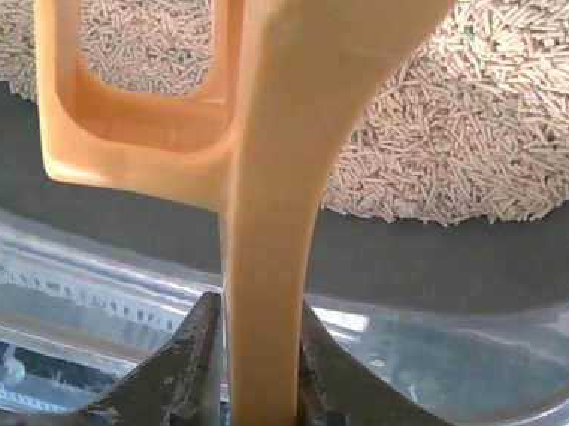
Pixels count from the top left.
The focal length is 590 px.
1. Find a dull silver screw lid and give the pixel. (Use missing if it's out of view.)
missing
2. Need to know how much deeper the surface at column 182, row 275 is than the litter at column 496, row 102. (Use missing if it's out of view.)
Roughly 3.4 cm
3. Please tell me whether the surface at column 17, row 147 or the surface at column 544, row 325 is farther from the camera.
The surface at column 17, row 147
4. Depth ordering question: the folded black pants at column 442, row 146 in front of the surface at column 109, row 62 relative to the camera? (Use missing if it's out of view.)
missing
